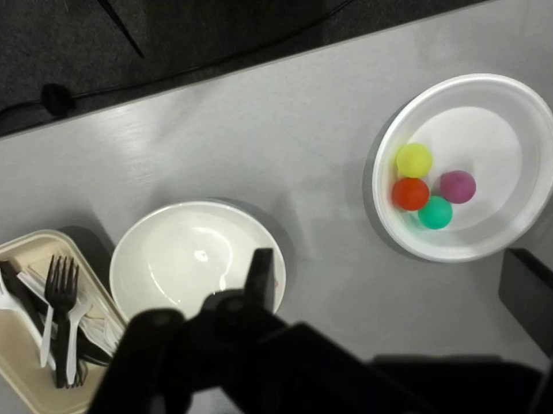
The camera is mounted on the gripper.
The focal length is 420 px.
[request] What's the minimum gripper opening that fits around the orange-red ball at (411, 194)?
Options: 0.067 m | 0.043 m | 0.105 m | 0.027 m
[reply] 0.043 m
[request] Measure the width of the yellow ball at (415, 160) from the image.
Options: 0.040 m | 0.026 m
[reply] 0.040 m
[request] What's the distance from my viewpoint to the orange-red ball at (411, 194)?
Options: 0.237 m | 0.464 m
[reply] 0.464 m
